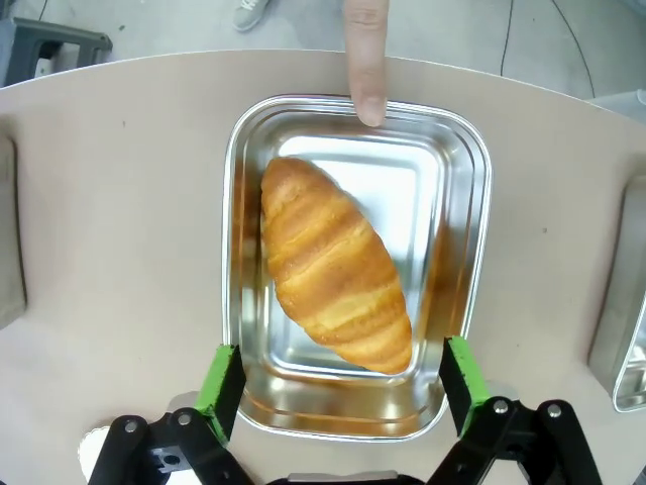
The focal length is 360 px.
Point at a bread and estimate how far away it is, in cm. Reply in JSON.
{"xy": [334, 265], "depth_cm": 18.4}
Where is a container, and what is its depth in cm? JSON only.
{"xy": [458, 254], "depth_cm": 19.0}
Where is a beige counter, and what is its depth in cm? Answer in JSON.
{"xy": [120, 223], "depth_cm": 23.4}
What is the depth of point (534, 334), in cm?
23.5
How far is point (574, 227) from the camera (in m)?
0.215
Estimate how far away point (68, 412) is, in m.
0.283
